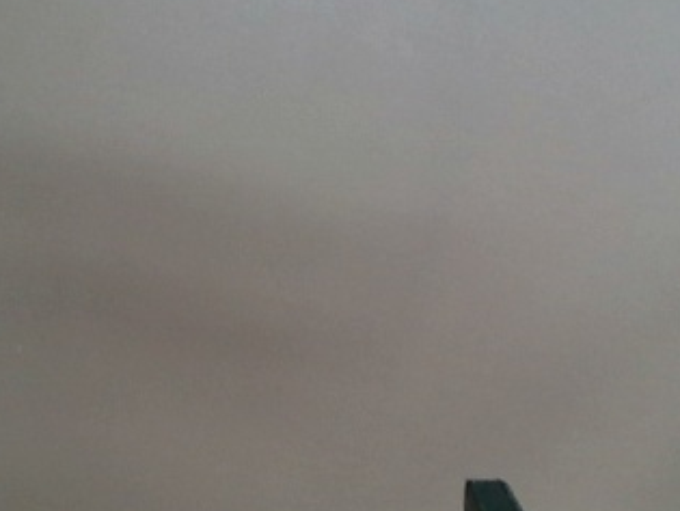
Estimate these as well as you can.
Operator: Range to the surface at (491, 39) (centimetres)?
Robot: The picture puts the surface at (491, 39) at a depth of 52.2 cm.
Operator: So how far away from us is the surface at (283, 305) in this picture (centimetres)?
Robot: In camera coordinates, the surface at (283, 305) has a depth of 53.8 cm.
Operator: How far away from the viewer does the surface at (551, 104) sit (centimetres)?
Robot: From where the picture was taken, the surface at (551, 104) is about 53.7 cm away.
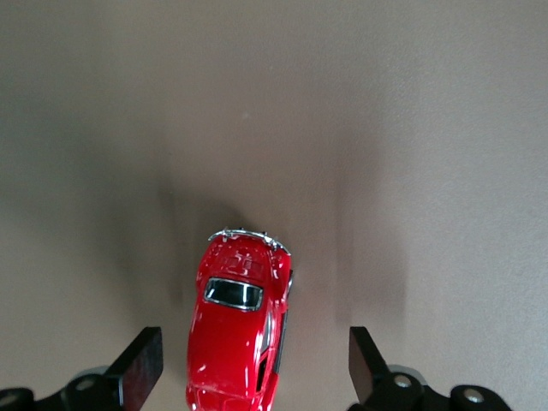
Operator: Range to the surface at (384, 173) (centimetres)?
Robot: The picture puts the surface at (384, 173) at a depth of 14.9 cm.
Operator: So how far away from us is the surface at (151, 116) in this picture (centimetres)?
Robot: In camera coordinates, the surface at (151, 116) has a depth of 16.1 cm.
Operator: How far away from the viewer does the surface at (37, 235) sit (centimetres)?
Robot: From where the picture was taken, the surface at (37, 235) is about 18.6 cm away.
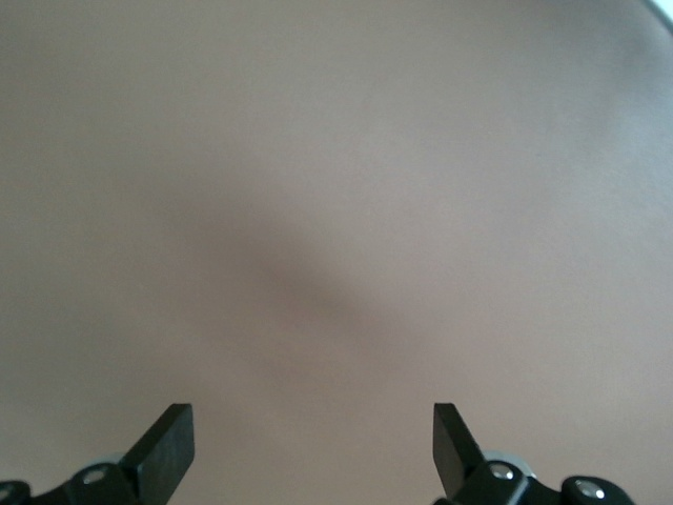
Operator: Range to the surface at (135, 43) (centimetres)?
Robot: The picture puts the surface at (135, 43) at a depth of 34.2 cm.
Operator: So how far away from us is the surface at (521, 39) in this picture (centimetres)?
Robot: In camera coordinates, the surface at (521, 39) has a depth of 34.8 cm.
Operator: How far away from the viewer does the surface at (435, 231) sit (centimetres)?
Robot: From where the picture was taken, the surface at (435, 231) is about 37.0 cm away.
